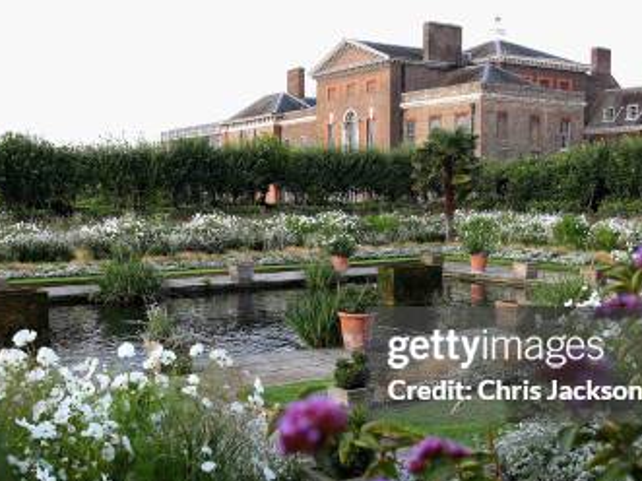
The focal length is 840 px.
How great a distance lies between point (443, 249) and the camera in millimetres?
24300

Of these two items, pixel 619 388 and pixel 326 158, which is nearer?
pixel 619 388

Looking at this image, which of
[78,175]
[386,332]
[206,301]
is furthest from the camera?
[78,175]

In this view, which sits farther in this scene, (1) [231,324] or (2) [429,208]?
(2) [429,208]

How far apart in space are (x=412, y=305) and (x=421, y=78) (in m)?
35.4

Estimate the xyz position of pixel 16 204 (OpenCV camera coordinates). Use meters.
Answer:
(-10.11, -1.20, 27.19)

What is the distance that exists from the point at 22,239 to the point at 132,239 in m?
2.81

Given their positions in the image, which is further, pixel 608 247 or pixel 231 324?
pixel 608 247

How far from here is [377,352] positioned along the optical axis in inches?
374

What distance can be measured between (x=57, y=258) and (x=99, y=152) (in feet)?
28.0

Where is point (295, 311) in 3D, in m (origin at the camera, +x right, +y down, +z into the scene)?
(-0.32, 0.89, 10.54)

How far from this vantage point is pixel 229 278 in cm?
1719

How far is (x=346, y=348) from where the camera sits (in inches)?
384

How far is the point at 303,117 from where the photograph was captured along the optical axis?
51944mm

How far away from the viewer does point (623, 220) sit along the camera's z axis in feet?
94.0

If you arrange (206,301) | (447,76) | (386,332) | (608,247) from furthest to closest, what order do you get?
(447,76) > (608,247) > (206,301) > (386,332)

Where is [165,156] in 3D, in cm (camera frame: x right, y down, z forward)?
(-557, -303, 2981)

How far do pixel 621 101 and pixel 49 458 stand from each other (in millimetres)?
48951

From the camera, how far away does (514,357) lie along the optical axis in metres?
6.93

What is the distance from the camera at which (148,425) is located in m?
4.09

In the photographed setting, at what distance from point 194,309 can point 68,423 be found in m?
10.5

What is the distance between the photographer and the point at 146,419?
164 inches

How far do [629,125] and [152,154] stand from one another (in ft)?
94.4
